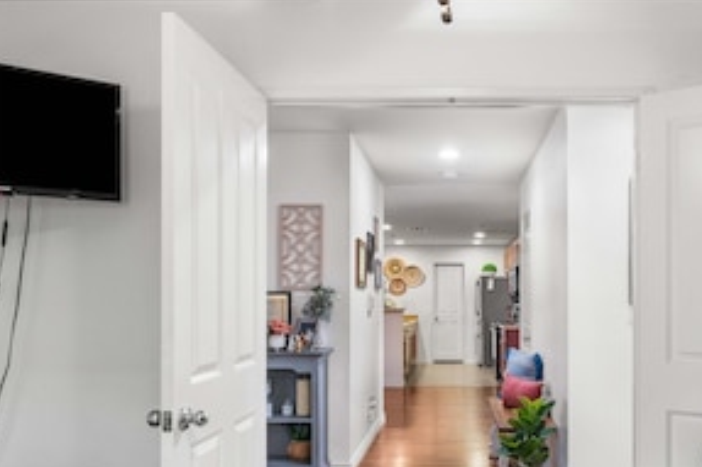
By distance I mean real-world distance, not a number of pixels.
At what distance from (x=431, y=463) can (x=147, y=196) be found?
10.0 feet

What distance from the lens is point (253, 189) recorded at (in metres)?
2.70

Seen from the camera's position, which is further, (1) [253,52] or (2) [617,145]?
(2) [617,145]

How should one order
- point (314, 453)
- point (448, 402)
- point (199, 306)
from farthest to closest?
point (448, 402) > point (314, 453) > point (199, 306)

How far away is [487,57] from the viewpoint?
2.64 m

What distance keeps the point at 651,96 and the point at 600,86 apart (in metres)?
0.21

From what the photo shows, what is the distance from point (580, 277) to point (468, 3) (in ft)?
5.77

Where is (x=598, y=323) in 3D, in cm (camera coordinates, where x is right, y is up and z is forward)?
(146, -53, 362)

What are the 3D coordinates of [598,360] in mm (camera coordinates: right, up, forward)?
(1451, -744, 3579)

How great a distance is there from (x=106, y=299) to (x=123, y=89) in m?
0.85

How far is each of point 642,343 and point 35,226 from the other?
2.45m

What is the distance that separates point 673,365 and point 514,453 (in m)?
1.62

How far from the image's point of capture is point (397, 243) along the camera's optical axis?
11858mm

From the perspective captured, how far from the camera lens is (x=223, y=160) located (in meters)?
2.43

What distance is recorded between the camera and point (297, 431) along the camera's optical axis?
14.6 feet

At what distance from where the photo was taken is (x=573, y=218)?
3702 mm

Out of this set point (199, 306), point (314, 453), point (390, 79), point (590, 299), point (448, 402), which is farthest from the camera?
point (448, 402)

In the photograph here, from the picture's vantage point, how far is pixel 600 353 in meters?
3.59

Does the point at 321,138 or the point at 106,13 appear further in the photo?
the point at 321,138

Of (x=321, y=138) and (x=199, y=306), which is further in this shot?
(x=321, y=138)

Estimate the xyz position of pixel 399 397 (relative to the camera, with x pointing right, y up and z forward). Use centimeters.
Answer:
(67, -211, 819)

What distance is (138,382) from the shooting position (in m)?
2.75

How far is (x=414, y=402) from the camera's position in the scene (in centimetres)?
774
